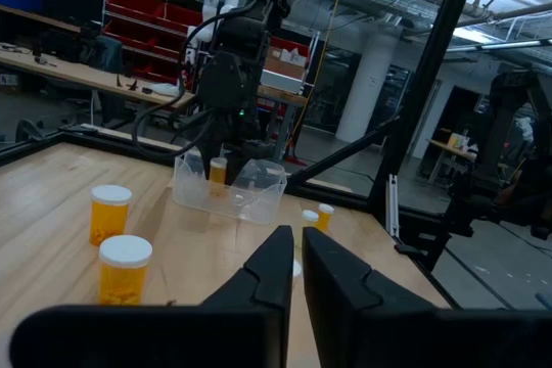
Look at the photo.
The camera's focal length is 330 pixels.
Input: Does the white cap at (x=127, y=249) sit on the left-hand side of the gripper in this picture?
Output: yep
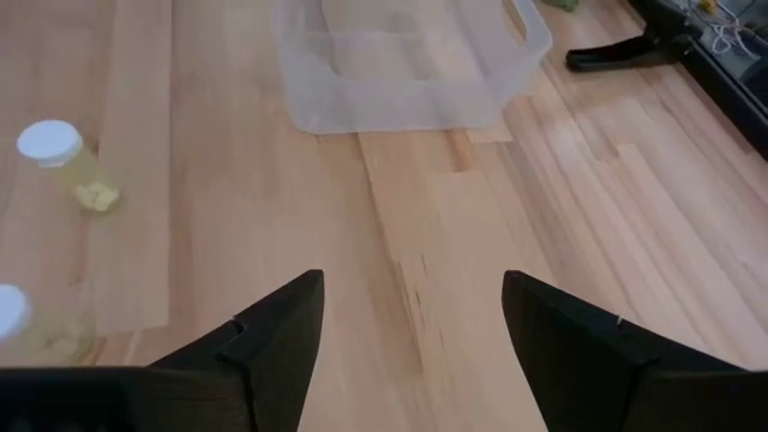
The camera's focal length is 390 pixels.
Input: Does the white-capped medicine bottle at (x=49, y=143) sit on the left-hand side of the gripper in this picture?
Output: yep
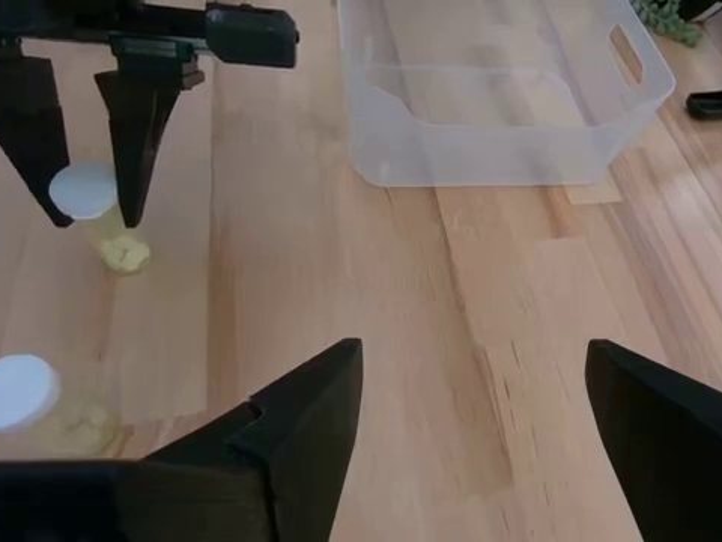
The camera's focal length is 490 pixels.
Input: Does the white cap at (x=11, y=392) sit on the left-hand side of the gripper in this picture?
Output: yep
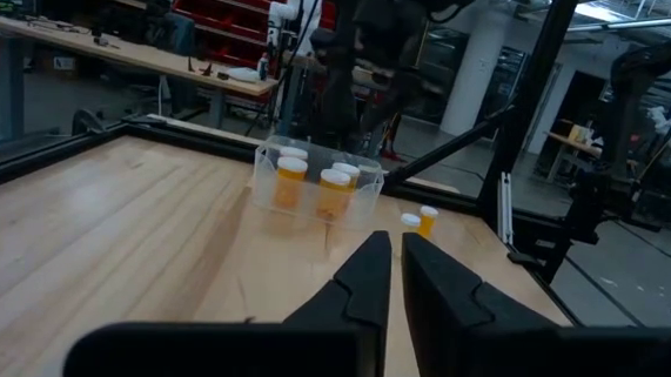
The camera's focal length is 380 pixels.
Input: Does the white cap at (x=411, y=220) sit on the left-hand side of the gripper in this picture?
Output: nope
